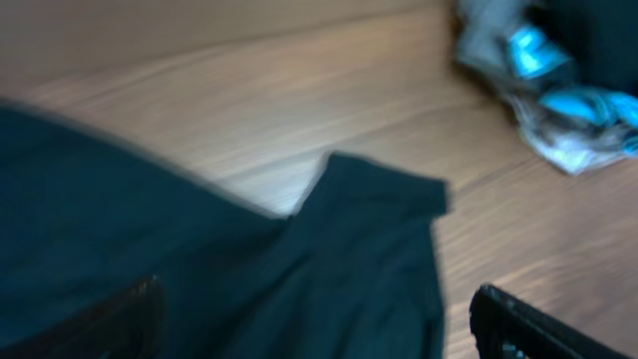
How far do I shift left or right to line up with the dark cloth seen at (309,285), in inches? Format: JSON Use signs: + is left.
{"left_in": 0.4}
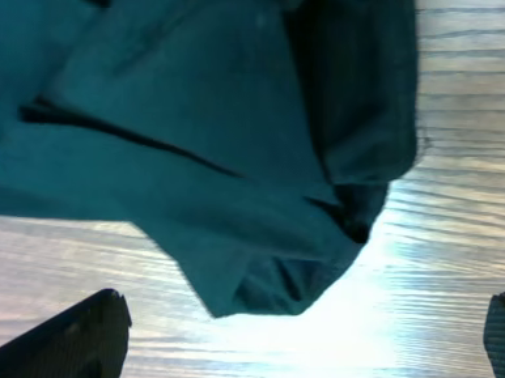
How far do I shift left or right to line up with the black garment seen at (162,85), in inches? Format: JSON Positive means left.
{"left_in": 2.6}
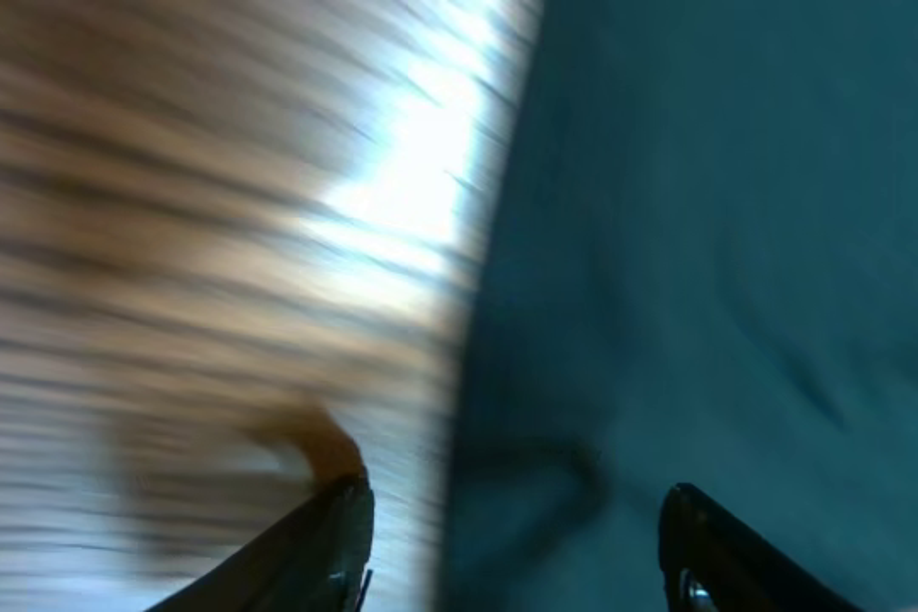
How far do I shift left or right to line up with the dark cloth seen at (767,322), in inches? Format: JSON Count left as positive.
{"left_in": -2.2}
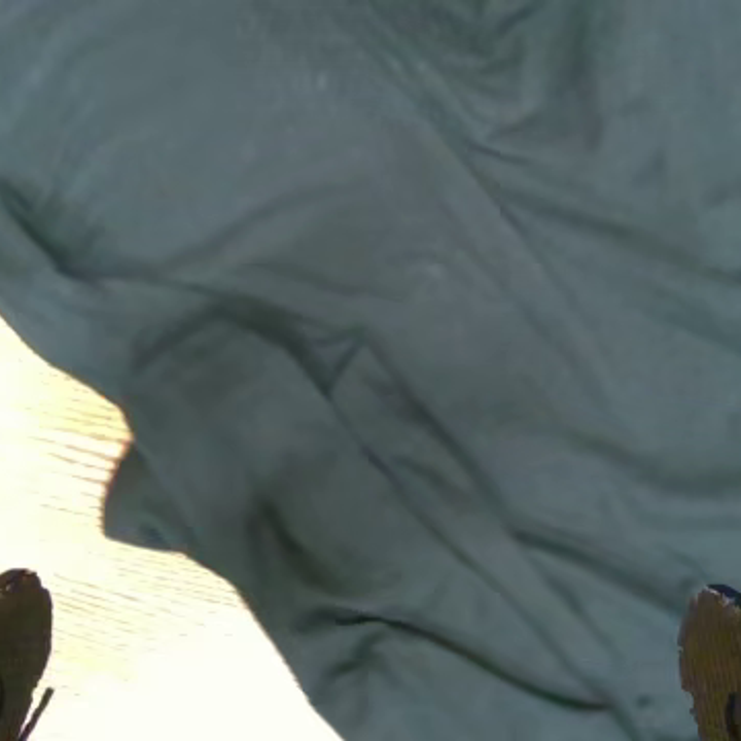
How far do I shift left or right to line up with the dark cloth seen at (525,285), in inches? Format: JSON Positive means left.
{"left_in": -2.9}
